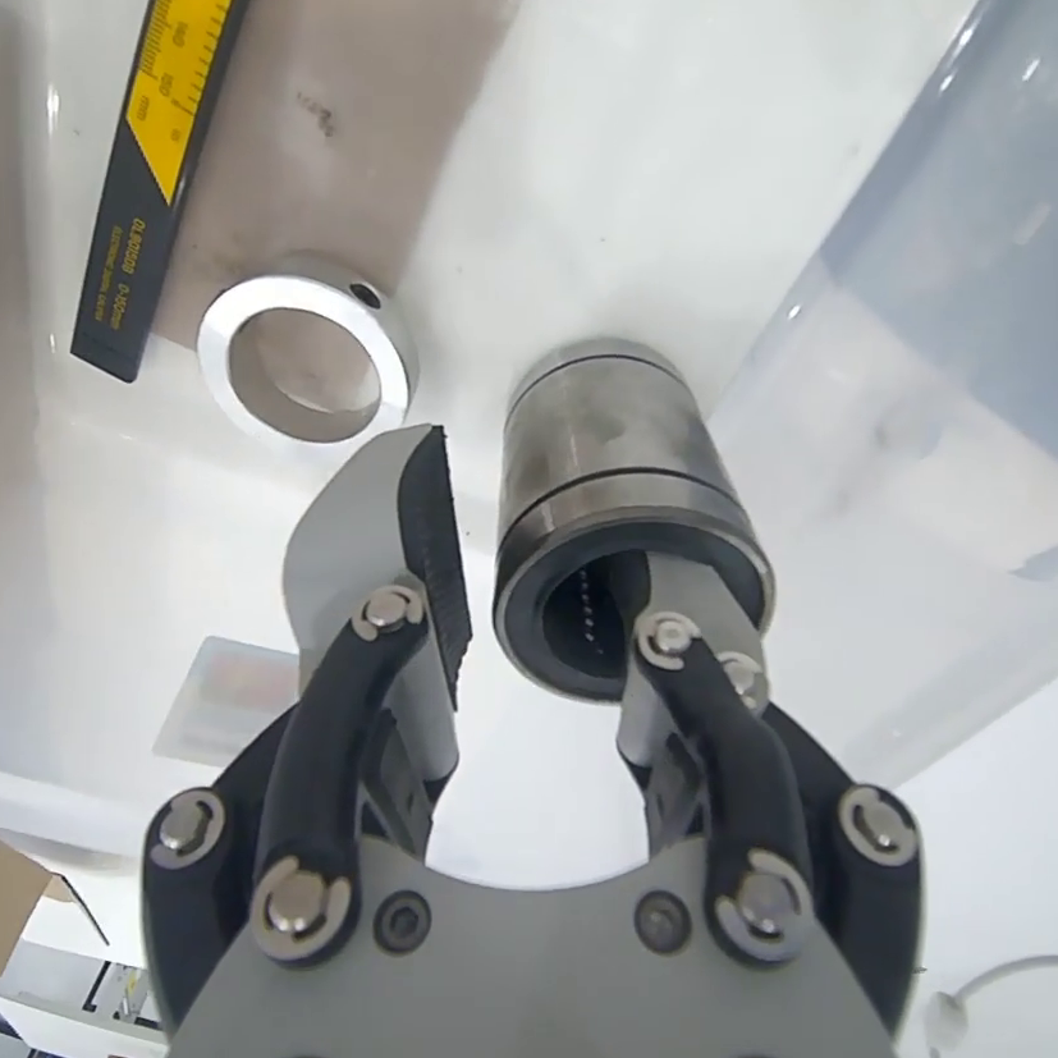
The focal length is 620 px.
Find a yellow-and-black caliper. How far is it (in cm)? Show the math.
Position in the image: (174, 102)
Edges: (132, 66), (218, 95)
Size in pixels = sqrt((218 - 132)^2 + (95 - 66)^2) = 91 px
True size: about 1.7 cm
Depth = focal length * true size / size in pixels = 620 * 1.7 / 91 = 11.6 cm
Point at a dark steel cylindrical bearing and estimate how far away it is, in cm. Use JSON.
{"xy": [614, 475], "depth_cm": 11.3}
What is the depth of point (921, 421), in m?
0.17
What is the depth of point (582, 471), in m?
0.12
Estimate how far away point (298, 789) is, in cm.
7.1
